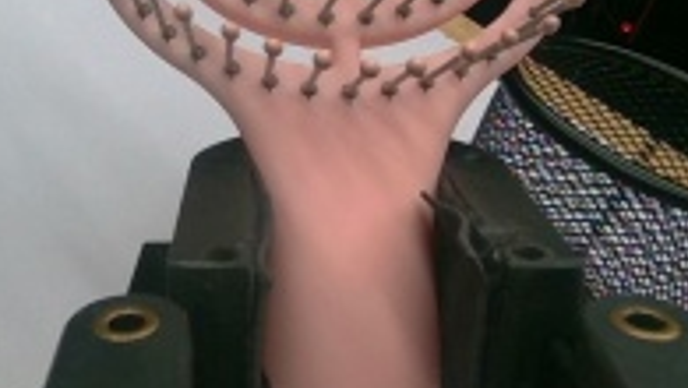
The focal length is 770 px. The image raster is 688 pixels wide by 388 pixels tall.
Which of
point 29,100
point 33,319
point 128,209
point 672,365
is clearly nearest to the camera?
point 672,365

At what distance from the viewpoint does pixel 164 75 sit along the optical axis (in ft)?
1.13

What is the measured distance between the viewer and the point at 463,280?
78 millimetres

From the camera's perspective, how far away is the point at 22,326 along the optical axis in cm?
20.9

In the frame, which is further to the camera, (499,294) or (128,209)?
(128,209)

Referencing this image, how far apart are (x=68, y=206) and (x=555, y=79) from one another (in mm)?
161

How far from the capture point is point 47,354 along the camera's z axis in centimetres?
20.5

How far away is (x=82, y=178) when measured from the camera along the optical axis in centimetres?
26.7

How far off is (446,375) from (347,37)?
0.04 meters

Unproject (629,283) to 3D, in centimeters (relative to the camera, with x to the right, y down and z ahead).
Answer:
(6.9, 2.2, 19.6)

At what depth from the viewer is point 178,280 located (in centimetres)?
6.9

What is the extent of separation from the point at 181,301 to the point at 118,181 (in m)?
0.21

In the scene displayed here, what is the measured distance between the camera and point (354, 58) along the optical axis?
8.4 cm

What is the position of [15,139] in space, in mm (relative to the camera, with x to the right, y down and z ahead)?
(-121, -20, 273)

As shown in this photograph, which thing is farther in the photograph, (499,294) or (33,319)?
(33,319)

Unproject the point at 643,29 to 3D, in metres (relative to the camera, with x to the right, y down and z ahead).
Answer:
(0.716, -0.398, 1.896)

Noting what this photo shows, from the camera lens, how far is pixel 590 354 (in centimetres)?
6.8

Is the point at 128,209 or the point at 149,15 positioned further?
the point at 128,209

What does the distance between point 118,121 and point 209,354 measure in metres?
0.25

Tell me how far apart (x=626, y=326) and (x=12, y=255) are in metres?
0.20

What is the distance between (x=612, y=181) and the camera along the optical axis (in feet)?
0.59

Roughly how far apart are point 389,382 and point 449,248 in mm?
15

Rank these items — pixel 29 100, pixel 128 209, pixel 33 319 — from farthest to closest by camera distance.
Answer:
pixel 29 100 → pixel 128 209 → pixel 33 319
